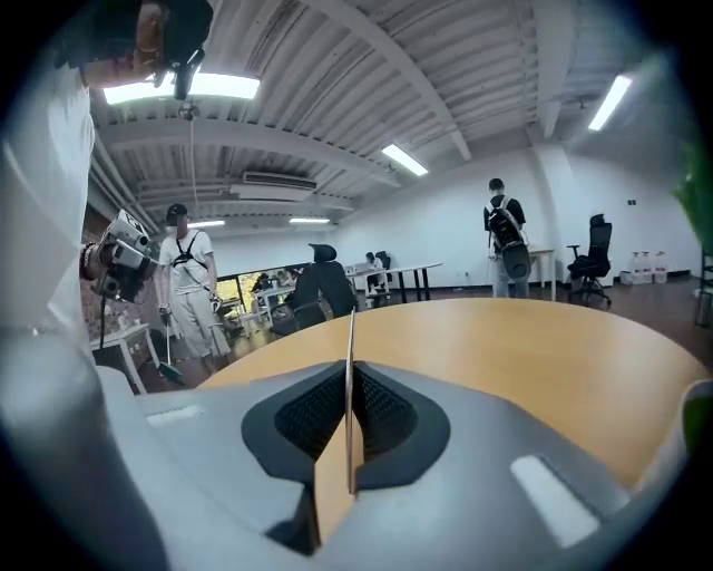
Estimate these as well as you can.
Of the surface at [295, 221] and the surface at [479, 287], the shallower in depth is the surface at [479, 287].
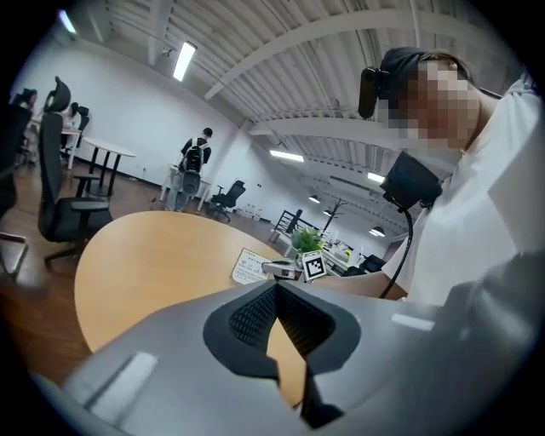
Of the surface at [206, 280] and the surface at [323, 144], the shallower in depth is the surface at [206, 280].
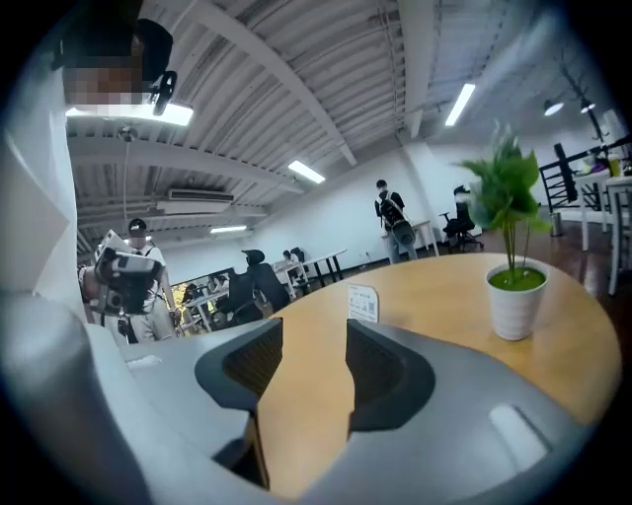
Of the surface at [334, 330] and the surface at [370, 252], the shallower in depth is the surface at [334, 330].
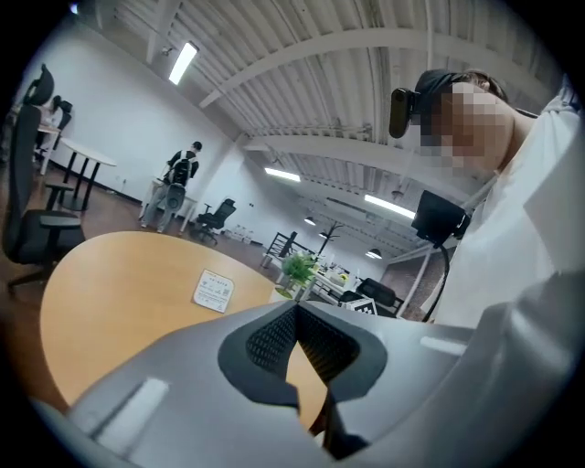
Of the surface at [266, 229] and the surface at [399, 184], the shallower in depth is the surface at [399, 184].
